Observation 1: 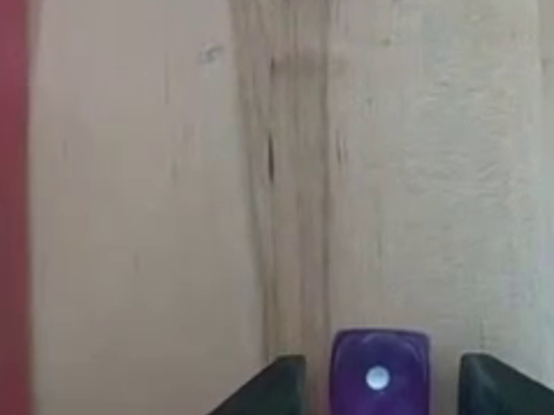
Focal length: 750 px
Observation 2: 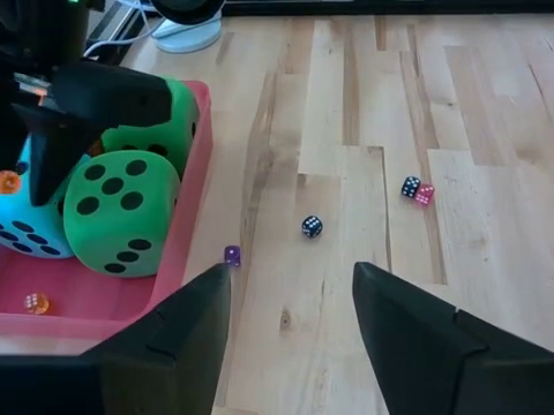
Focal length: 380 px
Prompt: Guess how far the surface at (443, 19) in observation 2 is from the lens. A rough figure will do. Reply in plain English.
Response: Looking through the camera, the surface at (443, 19) in observation 2 is about 54 centimeters away.

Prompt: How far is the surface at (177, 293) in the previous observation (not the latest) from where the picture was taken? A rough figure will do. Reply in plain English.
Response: The camera's distance to the surface at (177, 293) in the previous observation (not the latest) comes out to 12 centimeters.

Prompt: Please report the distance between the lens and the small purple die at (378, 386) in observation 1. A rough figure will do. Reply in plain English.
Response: Looking through the camera, the small purple die at (378, 386) in observation 1 is about 11 centimeters away.

